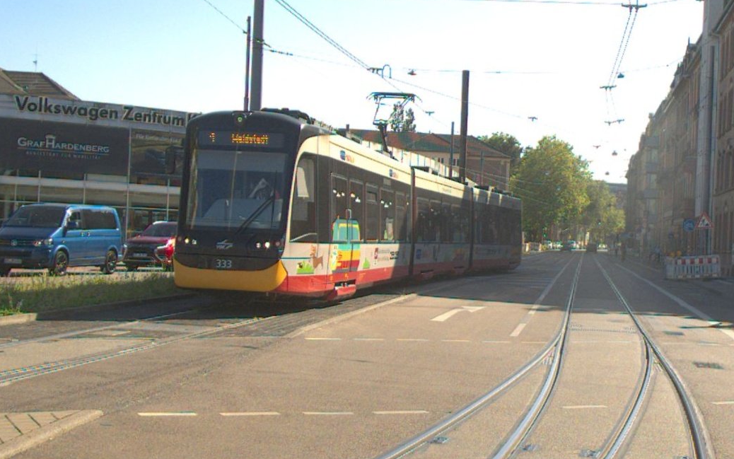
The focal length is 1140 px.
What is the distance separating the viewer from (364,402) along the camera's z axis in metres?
11.1

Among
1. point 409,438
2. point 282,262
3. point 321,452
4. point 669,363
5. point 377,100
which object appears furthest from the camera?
point 377,100

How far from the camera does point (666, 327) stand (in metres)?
22.7

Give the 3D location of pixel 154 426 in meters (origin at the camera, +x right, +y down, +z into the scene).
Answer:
(-1.70, 1.50, 9.34)

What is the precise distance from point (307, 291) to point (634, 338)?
5.87 m

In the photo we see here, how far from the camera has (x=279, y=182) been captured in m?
21.9

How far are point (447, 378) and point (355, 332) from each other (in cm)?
513

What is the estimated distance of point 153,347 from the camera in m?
15.3

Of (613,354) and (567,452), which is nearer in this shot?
(567,452)

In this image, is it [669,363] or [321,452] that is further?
[669,363]

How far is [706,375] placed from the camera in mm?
14556

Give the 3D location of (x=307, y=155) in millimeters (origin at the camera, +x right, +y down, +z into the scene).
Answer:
(-1050, -1261, 20678)

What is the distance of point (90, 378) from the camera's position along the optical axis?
12185 millimetres

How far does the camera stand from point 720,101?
6743 cm

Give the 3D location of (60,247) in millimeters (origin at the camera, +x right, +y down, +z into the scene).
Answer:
(-8321, 481, 31911)

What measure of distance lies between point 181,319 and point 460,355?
21.0 feet

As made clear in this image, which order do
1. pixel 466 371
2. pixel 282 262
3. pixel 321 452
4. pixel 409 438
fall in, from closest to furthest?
pixel 321 452 → pixel 409 438 → pixel 466 371 → pixel 282 262

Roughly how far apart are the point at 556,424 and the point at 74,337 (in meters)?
8.66

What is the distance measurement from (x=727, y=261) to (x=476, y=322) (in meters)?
43.1

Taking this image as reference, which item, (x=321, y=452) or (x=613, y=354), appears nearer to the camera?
(x=321, y=452)

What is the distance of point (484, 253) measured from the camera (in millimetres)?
45054

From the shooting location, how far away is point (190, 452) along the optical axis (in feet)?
27.7

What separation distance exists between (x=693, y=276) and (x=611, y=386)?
41.4m
